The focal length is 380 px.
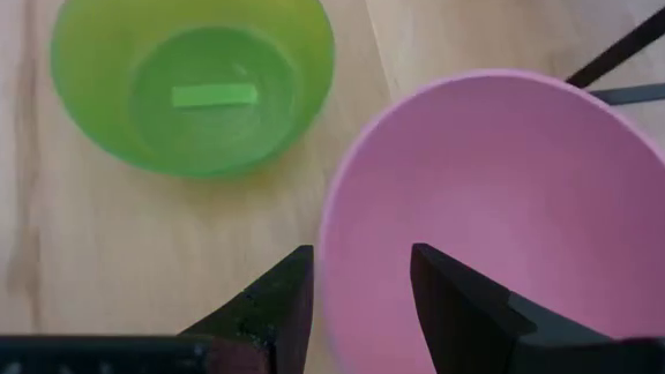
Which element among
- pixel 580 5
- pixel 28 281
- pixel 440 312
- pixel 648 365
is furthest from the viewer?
pixel 580 5

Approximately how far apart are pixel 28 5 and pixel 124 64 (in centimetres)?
6.4

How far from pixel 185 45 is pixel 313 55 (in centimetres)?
6.9

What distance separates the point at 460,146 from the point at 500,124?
17mm

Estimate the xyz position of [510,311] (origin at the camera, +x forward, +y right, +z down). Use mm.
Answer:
(66, 32, 22)

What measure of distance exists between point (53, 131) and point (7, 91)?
0.101ft

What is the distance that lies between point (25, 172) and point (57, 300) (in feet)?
0.201

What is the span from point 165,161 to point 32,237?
66 millimetres

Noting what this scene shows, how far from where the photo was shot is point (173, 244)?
0.169 m

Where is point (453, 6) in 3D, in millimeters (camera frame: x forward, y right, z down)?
(228, 72, -109)

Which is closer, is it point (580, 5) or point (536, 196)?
point (536, 196)

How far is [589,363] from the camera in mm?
44

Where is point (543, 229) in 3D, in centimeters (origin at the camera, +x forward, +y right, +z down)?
(16.9, 9.5, 1.9)

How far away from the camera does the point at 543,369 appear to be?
52mm

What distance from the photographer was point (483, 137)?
15.6cm

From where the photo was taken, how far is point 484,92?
139 mm

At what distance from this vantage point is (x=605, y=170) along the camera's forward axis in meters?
0.148

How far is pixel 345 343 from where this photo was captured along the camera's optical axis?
11.8 cm

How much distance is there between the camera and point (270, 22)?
197mm

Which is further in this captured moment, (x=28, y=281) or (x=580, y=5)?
(x=580, y=5)

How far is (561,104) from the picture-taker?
141mm

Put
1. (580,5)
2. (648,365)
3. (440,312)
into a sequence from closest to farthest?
(648,365)
(440,312)
(580,5)
